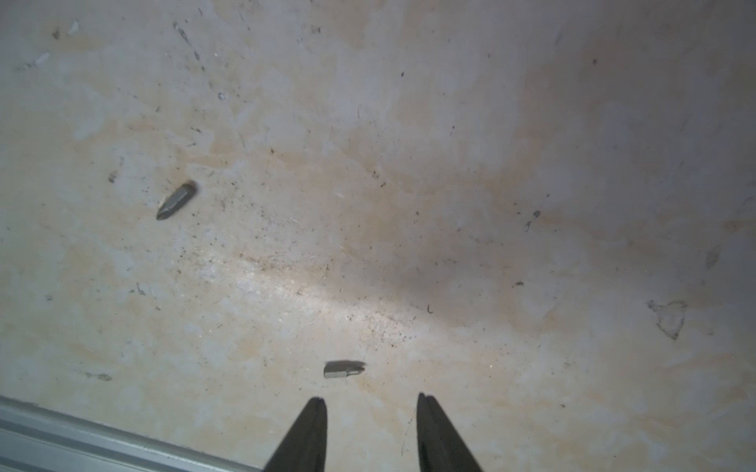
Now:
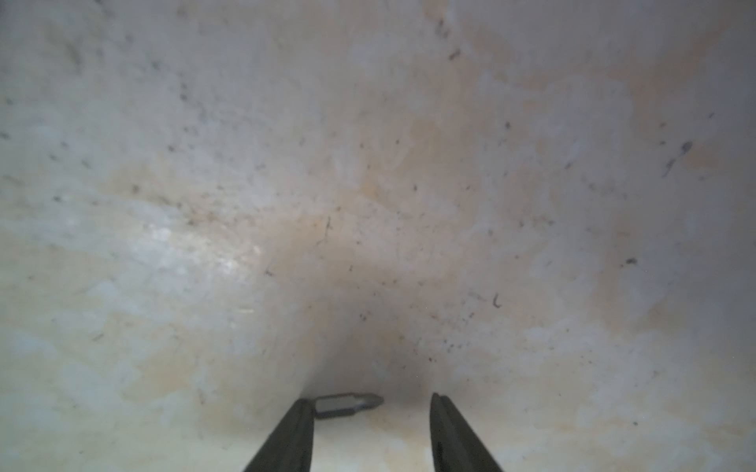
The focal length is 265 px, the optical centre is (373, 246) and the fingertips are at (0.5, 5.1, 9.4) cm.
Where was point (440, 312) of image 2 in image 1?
[394, 316]
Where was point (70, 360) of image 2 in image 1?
[207, 337]
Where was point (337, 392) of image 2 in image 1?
[337, 360]
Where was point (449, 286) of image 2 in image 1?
[397, 300]
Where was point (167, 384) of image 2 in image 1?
[249, 353]
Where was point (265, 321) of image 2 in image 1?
[297, 318]
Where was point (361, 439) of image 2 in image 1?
[354, 397]
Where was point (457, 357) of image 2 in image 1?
[409, 344]
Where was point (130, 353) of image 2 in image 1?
[233, 334]
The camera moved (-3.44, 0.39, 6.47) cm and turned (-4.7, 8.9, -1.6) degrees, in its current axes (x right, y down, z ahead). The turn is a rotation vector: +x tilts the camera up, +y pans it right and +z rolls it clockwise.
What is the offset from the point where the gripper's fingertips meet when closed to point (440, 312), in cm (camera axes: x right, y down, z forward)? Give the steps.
Match in image 1: (394, 316)
Lens distortion: small
Without the rotation = (394, 316) rotated by (4.7, -8.9, 1.6) degrees = (351, 293)
Disparity in x = 351 - 440 = -89 px
Pixels from centre = 351 - 373 = -22 px
Depth = (focal length * move right - pixels from centre * move ahead) / disparity = (265 * (-3.44) - (-22) * 6.47) / (-89) = (-911.6 - (-142.34)) / (-89) = -769.26 / (-89) = 8.6 cm
Right of the camera: about 2.2 cm
Down from the camera: about 2.0 cm
Offset = (right, down, depth) - fingertips = (2.2, 2.0, 8.6) - (0.5, 5.1, 9.4) = (1.7, -3.1, -0.8) cm
Would closing now pinch that exact spot? no
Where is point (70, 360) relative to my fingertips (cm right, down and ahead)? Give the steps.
Match in image 1: (207, 337)
Lens distortion: small
Without the rotation = (207, 337) rotated by (4.7, -8.9, 1.6) degrees = (146, 317)
Disparity in x = 146 - 70 = 76 px
Pixels from centre = 146 - 373 = -227 px
Depth = (focal length * move right - pixels from centre * move ahead) / disparity = (265 * (-3.44) - (-227) * 6.47) / 76 = (-911.6 - (-1468.69)) / 76 = 557.09 / 76 = 7.3 cm
Right of the camera: about -8.4 cm
Down from the camera: about 2.9 cm
Offset = (right, down, depth) - fingertips = (-8.4, 2.9, 7.3) - (0.5, 5.1, 9.4) = (-8.9, -2.2, -2.1) cm
Would closing now pinch that exact spot? no
